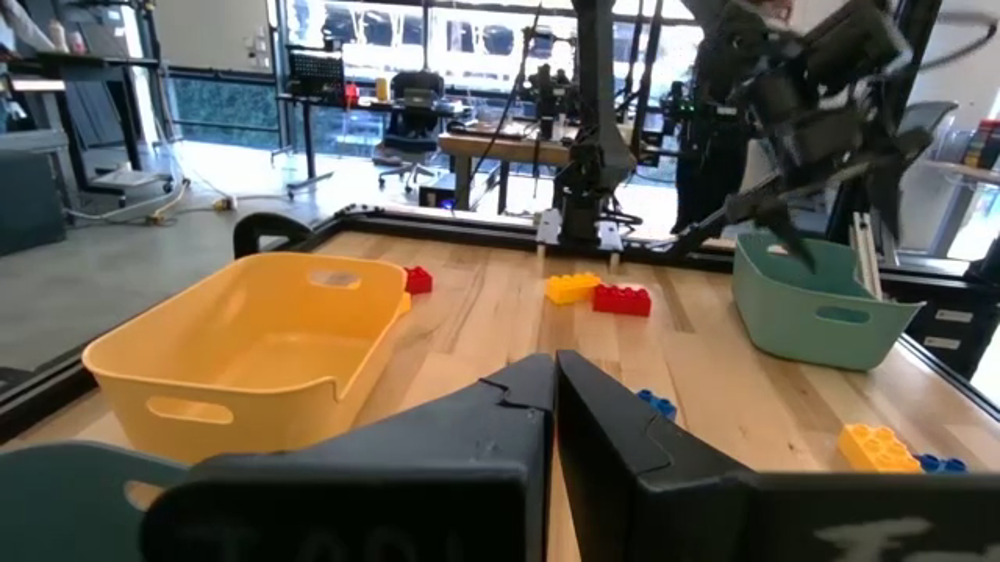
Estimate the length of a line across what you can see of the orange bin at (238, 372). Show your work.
Actual size ≈ 21.5 cm
Opposite edges: (129, 436), (405, 281)
Size in the image = √((405 − 129)² + (436 − 281)²) = 317 px
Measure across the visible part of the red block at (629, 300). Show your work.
Actual size ≈ 6.3 cm
Opposite edges: (594, 297), (650, 303)
Size in the image = √((650 − 594)² + (303 − 297)²) = 56 px
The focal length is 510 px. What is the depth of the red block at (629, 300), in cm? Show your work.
Depth = focal length × actual size ÷ size in the image = 510 × 6.3 ÷ 56 = 57.4 cm
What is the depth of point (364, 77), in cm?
409.4
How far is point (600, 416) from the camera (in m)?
0.074
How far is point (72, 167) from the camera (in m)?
3.214
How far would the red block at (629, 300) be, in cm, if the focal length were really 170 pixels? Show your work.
Depth = focal length × actual size ÷ size in the image = 170 × 6.3 ÷ 56 = 19.1 cm
